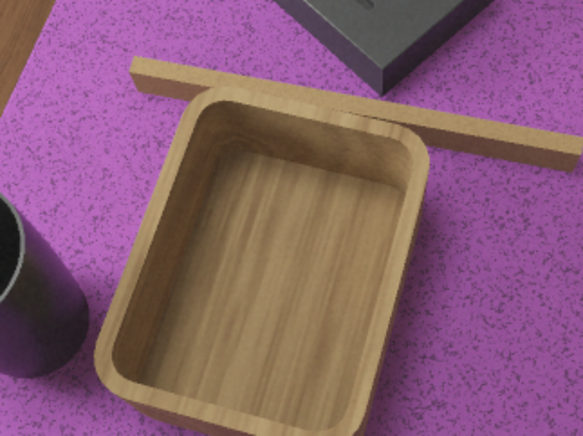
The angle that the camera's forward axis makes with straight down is 23 degrees.
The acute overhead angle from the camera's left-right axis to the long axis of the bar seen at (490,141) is 14 degrees.
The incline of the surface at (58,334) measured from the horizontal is 87 degrees.
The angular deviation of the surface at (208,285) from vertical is 90 degrees.
